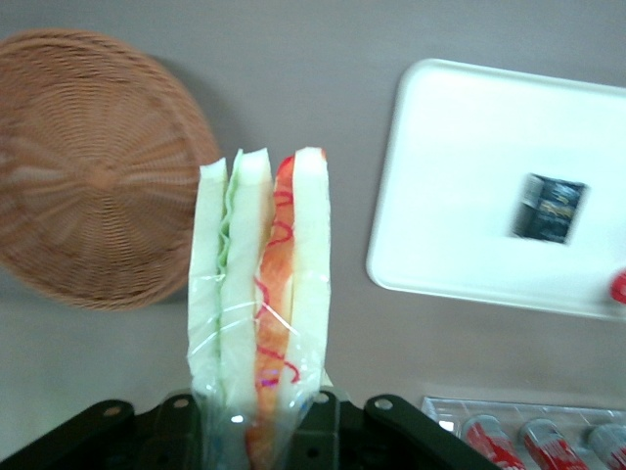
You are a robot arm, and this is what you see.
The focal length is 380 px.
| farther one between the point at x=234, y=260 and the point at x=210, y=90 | point at x=210, y=90 |
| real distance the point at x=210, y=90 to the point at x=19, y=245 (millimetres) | 283 |
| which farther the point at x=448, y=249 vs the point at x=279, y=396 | point at x=448, y=249 |
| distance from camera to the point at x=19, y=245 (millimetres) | 433 |
